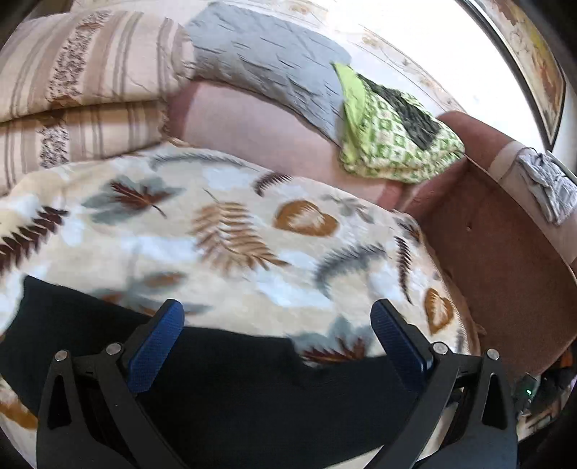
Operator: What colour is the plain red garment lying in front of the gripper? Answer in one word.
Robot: Black
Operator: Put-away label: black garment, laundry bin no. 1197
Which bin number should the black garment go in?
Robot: Bin no. 1197
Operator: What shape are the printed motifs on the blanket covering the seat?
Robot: Leaf-shaped
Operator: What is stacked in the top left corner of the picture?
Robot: Striped pillows or cushions
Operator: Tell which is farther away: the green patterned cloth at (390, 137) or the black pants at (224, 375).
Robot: the green patterned cloth
